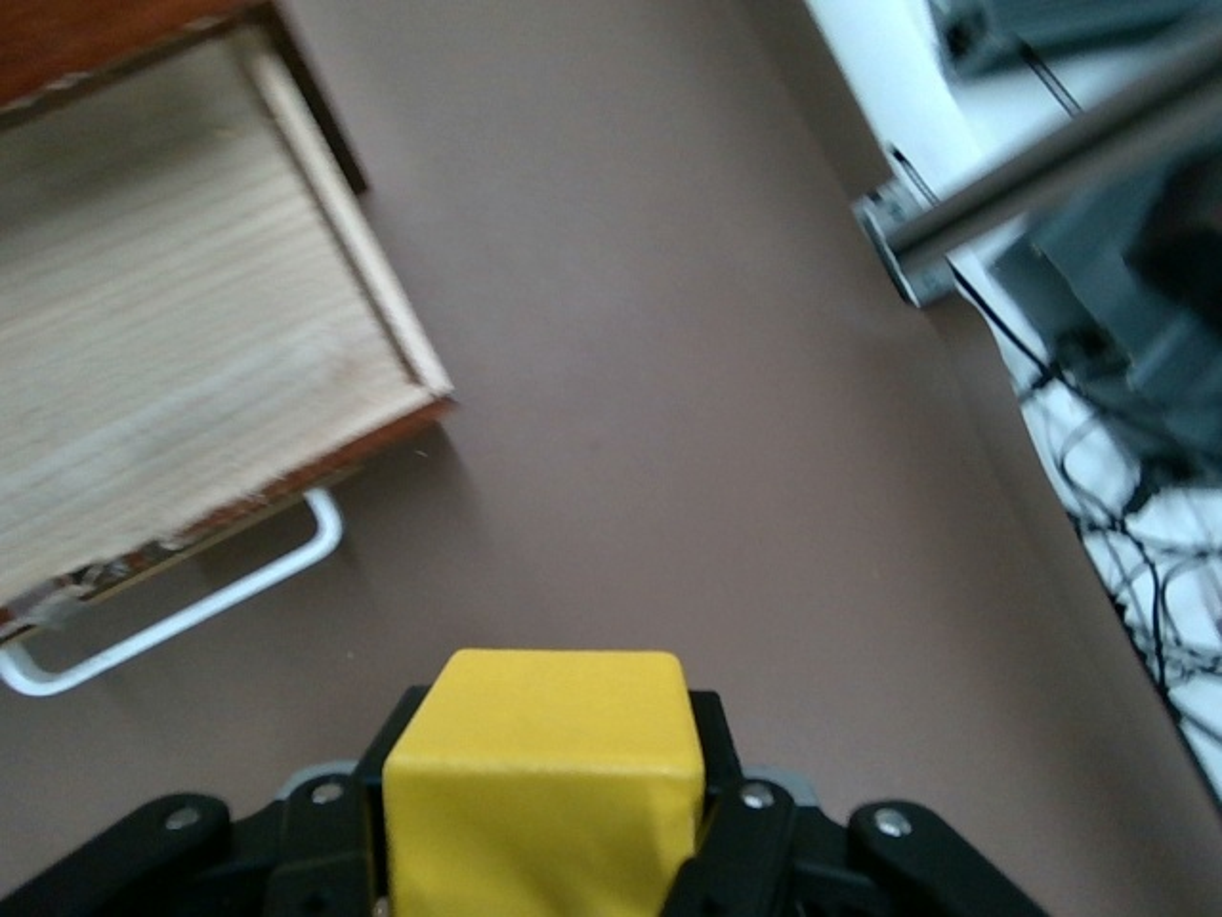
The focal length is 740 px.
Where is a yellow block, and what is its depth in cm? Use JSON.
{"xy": [545, 772], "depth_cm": 11.4}
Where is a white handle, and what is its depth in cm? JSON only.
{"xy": [23, 673], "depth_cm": 34.9}
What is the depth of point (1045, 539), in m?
0.58
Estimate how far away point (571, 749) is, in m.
0.12
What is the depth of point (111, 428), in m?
0.37
